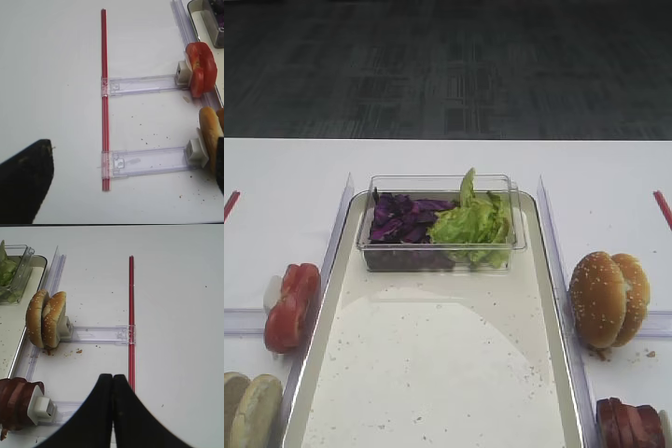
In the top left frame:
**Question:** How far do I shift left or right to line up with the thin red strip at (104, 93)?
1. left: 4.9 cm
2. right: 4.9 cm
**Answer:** 1

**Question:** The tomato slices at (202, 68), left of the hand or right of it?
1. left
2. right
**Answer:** 2

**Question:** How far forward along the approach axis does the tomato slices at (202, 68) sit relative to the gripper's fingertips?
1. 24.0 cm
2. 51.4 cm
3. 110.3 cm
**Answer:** 1

